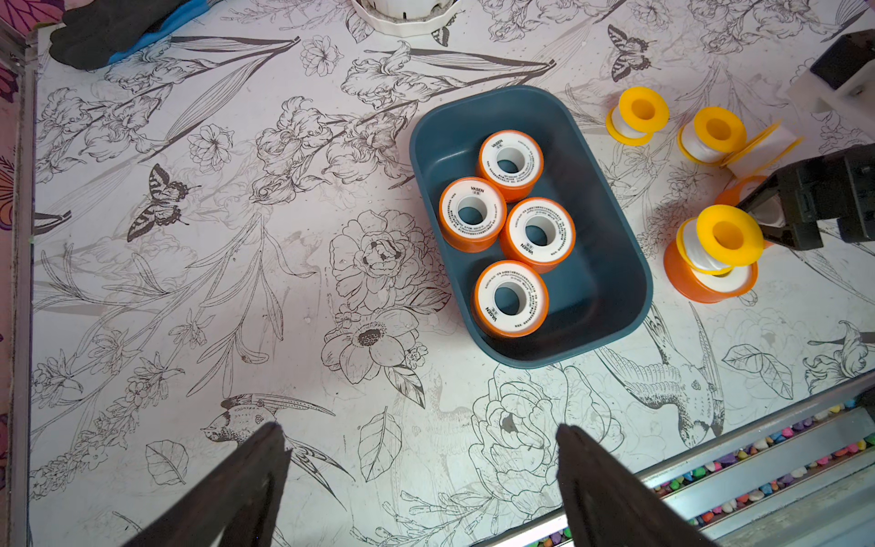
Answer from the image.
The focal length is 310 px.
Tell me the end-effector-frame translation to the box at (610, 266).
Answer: Right 180 millimetres, down 44 millimetres, forward 201 millimetres.
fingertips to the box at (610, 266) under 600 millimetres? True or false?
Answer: True.
